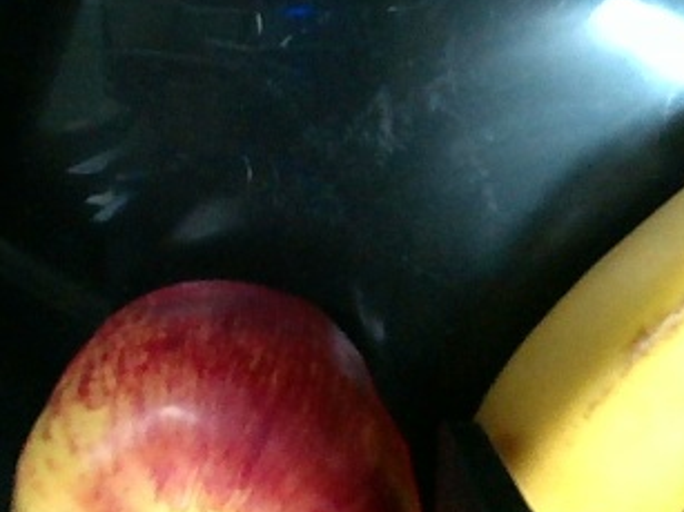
Query: What's the distance from my viewpoint to point (611, 377)?
Result: 16.4 cm
Query: What distance is point (99, 290) from the camera at?
Result: 19.1 cm
Query: In this picture, how far from the camera is the apple at (217, 484)?
Result: 13.4 cm
Query: What is the depth value of point (317, 223)?
Result: 18.6 cm
Query: What's the distance to point (455, 237) from the camera position?
Result: 18.8 cm
